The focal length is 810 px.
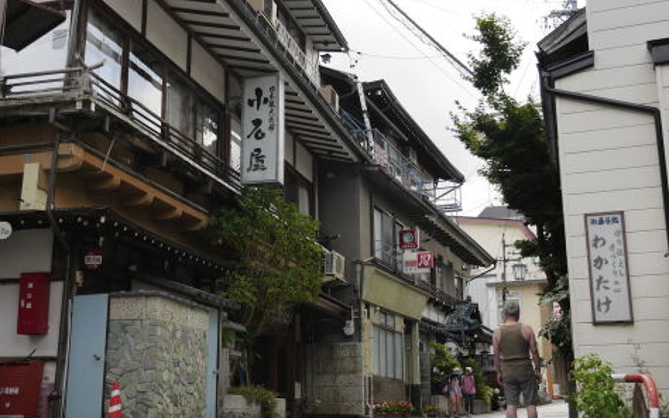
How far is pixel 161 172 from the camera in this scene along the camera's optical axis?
53.9 ft

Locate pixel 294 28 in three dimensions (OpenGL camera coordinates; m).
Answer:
(-1.24, 5.57, -24.86)

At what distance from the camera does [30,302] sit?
45.3 feet

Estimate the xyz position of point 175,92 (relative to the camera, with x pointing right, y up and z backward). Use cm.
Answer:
(-338, 248, -1711)

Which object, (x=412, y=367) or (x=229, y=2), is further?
(x=412, y=367)

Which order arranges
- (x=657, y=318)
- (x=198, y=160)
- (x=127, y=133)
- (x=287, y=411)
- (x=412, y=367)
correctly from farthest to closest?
1. (x=412, y=367)
2. (x=287, y=411)
3. (x=198, y=160)
4. (x=127, y=133)
5. (x=657, y=318)

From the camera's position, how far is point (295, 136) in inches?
920

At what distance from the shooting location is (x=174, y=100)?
16983mm

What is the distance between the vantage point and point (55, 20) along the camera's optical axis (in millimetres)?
11209

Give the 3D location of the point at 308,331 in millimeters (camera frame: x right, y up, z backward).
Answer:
(-790, -3687, -24410)

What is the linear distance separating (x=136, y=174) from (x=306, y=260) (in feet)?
17.0

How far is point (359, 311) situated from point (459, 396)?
7284 millimetres

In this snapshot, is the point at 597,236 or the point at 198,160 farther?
the point at 198,160

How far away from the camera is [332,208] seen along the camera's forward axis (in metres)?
25.4

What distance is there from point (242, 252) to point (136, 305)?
4879 millimetres

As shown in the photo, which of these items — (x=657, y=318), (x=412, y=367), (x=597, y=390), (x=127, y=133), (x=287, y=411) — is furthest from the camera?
(x=412, y=367)

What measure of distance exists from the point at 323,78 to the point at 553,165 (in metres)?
13.7

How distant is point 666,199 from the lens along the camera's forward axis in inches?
414

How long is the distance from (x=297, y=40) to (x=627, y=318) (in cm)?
1684

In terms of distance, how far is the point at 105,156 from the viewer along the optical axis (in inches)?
544

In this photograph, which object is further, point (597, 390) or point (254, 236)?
point (254, 236)

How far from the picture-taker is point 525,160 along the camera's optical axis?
16008 millimetres

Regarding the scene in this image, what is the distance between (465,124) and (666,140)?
6.75 m
